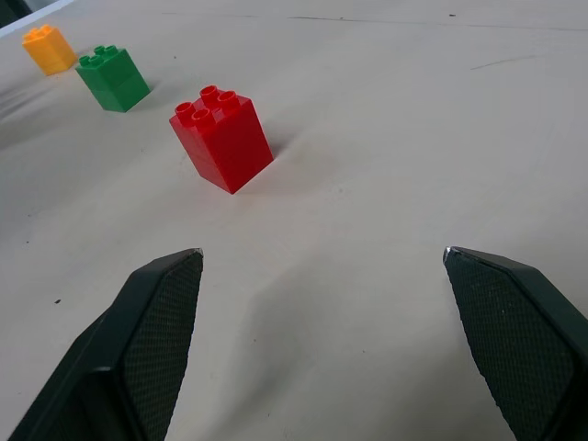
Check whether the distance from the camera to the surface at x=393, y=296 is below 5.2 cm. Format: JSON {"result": false}
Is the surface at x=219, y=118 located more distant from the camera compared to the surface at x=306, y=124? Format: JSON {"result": false}
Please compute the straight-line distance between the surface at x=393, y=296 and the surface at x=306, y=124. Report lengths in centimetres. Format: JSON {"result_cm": 11.4}
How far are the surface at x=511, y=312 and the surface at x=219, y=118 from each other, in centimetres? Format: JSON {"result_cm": 13.2}
